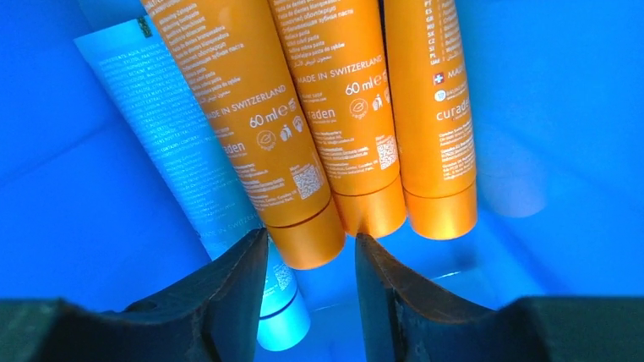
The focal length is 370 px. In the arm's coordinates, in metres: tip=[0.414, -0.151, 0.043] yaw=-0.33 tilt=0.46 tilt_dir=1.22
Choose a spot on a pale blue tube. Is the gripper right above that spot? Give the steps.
Pale blue tube: at (125, 52)
Spot straight below the gripper: (307, 238)
Offset right in the picture ≈ -0.060 m
Offset up in the picture ≈ 0.071 m
Picture right, in the arm's axes = (cos(yaw), sin(yaw)) = (cos(-0.33), sin(-0.33)) = (0.946, -0.324)
Picture up, in the arm's axes = (-sin(yaw), cos(yaw)) = (0.324, 0.946)
Move = offset right × picture right + offset up × picture up = -0.060 × (0.946, -0.324) + 0.071 × (0.324, 0.946) = (-0.034, 0.087) m
Target = tip + move = (0.414, -0.151) + (-0.034, 0.087) = (0.380, -0.064) m
Distance to move = √((-0.034)² + 0.087²) = 0.093 m
Lined up (within 0.02 m)? 0.093 ≥ 0.02, so no
